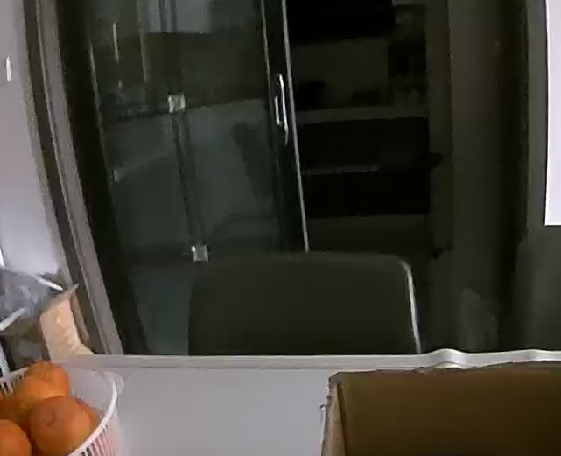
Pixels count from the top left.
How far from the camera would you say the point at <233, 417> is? 0.65 m.
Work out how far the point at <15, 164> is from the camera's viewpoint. 1.75 m.
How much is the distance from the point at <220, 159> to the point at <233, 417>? 1.16 m.
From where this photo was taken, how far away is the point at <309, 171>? 1.83 m.
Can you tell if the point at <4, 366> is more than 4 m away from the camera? No.
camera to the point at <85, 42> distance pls 1.67 m.
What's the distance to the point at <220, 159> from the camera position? 1.71 m.
